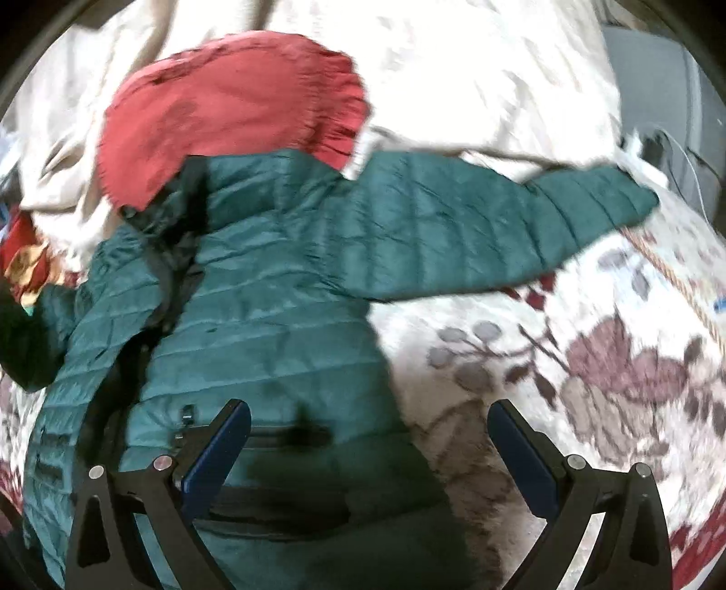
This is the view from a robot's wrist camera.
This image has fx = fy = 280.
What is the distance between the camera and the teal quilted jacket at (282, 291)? The scene depth at the teal quilted jacket at (282, 291) is 25.5 cm.
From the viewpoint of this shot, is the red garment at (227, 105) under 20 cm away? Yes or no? no
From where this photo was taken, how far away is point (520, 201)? Point (520, 201) has a depth from the camera of 27.3 cm.
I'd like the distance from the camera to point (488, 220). The depth of point (488, 220) is 26.4 cm.
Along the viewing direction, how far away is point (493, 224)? Measured from the camera, point (493, 224) is 26.5 cm away.
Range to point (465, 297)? The camera is separated from point (465, 297) by 25.9 cm.
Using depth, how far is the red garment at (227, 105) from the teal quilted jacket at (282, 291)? Measured point to point, the red garment at (227, 105) and the teal quilted jacket at (282, 291) are 25.2 cm apart.
